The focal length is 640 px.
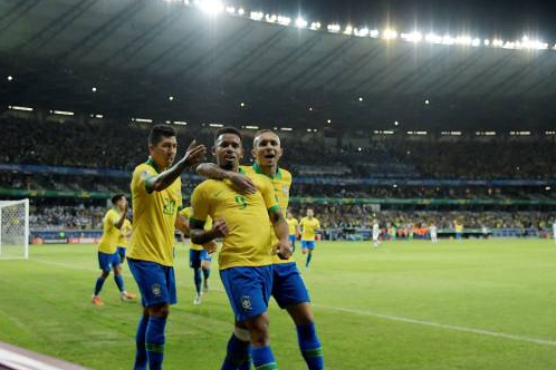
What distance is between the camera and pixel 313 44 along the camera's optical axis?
2210 inches

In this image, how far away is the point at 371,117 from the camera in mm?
75234

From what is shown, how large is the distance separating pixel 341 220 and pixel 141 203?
5895cm

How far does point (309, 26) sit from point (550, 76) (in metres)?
28.3

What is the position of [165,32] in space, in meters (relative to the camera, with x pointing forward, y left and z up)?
(49.53, 8.79, 11.93)

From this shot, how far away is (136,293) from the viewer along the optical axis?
1558 centimetres

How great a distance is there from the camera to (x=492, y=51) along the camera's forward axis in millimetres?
61031

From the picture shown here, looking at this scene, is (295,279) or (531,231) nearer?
(295,279)

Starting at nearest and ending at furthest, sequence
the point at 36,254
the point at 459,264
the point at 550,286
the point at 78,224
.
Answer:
the point at 550,286
the point at 459,264
the point at 36,254
the point at 78,224

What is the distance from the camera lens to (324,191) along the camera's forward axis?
236 ft

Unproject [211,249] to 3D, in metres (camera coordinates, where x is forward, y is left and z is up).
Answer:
(6.13, 0.64, -0.62)

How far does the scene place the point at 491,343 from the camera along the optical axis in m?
9.03

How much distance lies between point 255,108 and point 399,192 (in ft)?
64.0

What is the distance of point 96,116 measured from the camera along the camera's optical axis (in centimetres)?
6717

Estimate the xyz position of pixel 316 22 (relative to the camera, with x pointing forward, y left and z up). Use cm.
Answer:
(5285, -318, 1347)

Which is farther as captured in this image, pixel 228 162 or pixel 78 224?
pixel 78 224

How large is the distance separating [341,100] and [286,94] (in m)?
6.83

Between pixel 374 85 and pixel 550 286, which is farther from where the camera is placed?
pixel 374 85

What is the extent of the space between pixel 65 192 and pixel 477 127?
167 ft

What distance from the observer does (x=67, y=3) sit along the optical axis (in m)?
42.8

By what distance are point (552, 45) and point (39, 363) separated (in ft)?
212

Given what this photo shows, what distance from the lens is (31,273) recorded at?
20.7 m

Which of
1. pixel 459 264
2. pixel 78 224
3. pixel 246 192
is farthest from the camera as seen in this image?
pixel 78 224
